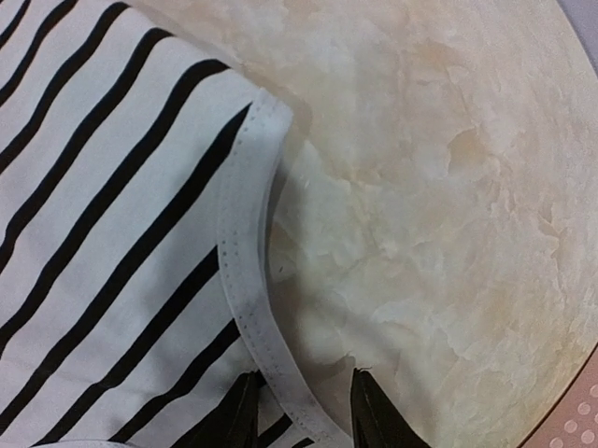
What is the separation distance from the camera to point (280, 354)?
0.300ft

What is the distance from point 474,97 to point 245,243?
10.0 cm

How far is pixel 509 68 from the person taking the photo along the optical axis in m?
0.108

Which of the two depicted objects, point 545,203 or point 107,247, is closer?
point 107,247

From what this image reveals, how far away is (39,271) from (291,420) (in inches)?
3.80

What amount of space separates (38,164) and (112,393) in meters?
0.077

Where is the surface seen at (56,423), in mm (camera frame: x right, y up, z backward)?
(-92, -76, -79)

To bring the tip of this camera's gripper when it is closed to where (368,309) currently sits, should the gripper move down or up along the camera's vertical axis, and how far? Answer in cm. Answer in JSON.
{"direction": "up", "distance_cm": 2.4}

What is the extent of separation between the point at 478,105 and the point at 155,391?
0.154m

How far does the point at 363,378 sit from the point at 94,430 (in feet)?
0.327

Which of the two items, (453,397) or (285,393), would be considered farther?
(453,397)

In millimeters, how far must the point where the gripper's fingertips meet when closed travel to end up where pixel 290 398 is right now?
7

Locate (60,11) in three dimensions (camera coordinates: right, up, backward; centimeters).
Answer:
(-7.7, 6.8, -6.6)

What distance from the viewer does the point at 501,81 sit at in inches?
4.20

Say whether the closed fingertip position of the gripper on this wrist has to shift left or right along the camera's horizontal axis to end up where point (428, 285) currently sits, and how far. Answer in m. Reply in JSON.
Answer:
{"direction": "right", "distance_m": 0.044}

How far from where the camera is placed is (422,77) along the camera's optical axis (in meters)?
0.098

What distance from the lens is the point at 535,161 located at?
0.377ft

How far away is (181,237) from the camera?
8.3 cm

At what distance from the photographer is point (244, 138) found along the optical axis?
0.080 m

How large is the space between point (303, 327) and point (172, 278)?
4.3 cm

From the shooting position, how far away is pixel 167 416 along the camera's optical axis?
0.286ft

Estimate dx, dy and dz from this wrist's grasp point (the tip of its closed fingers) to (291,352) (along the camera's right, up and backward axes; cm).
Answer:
(-0.4, 1.1, -0.3)

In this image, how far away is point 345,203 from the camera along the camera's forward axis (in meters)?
0.096

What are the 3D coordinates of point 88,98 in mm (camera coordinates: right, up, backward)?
(-63, 37, -75)

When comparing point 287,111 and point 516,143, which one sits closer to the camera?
point 287,111
